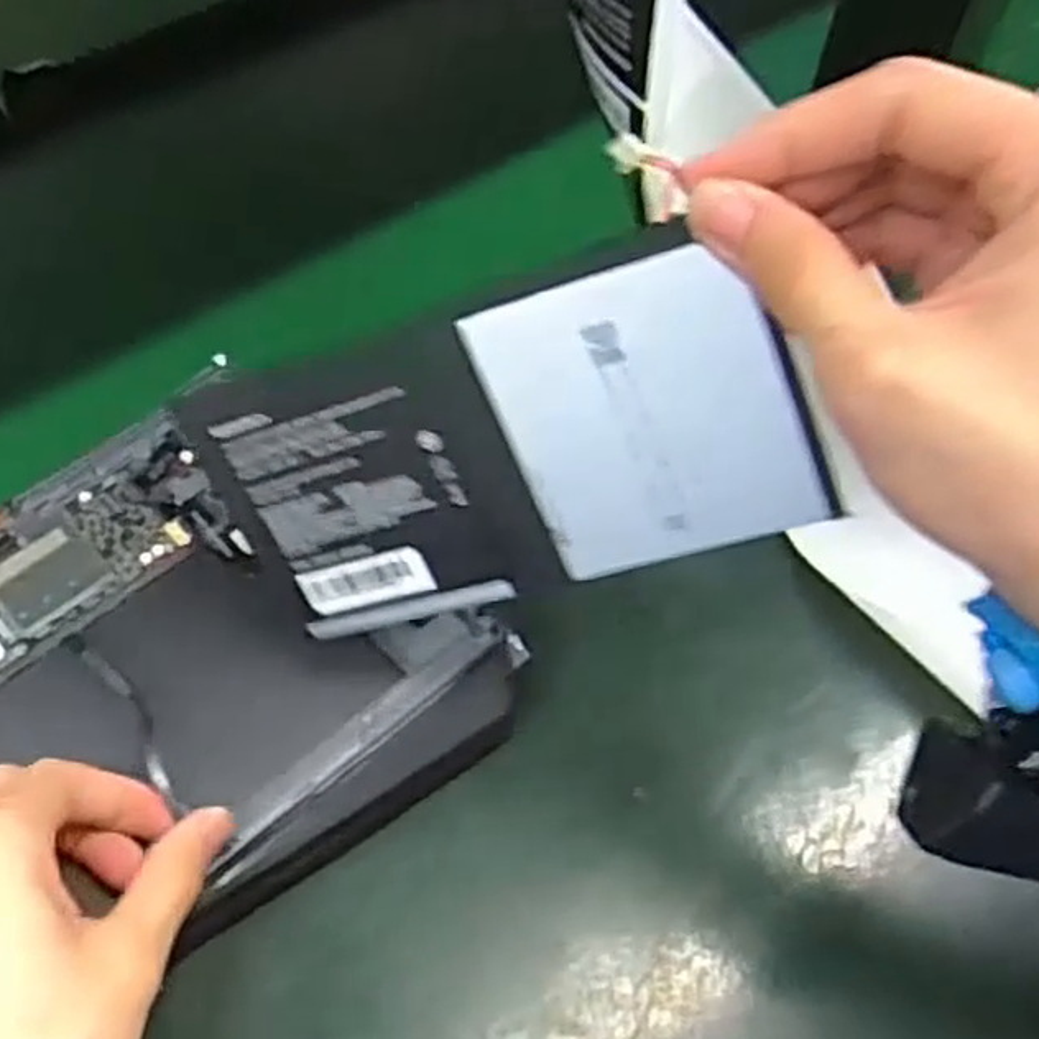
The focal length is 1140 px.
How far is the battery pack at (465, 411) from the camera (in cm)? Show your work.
Edges: (247, 534), (788, 347)
Physical size ≈ 16.0 cm
Size in the image = √((788 − 247)² + (534 − 347)²) = 572 px
Distance = focal length × physical size / size in the image = 1140 × 16.0 / 572 = 31.9 cm
